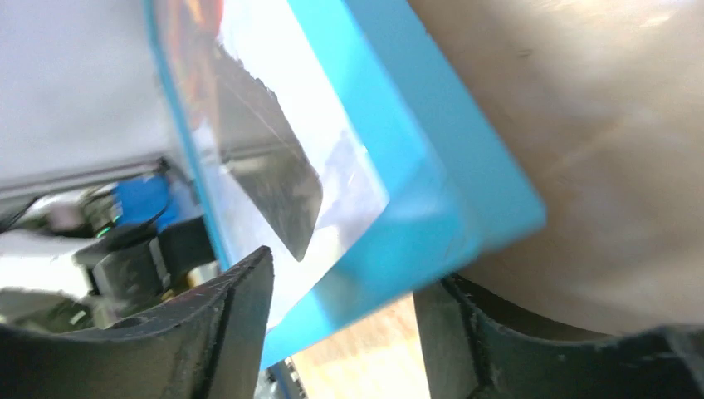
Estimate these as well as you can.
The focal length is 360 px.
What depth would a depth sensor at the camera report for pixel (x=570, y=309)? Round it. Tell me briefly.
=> 10cm, roughly.
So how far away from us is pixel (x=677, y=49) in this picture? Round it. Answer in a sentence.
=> It's roughly 6cm from the lens.
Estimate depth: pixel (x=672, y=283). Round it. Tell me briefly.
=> Approximately 7cm.
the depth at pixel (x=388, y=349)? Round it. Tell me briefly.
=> Maybe 19cm.
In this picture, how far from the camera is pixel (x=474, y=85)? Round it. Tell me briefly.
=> Somewhere near 10cm.
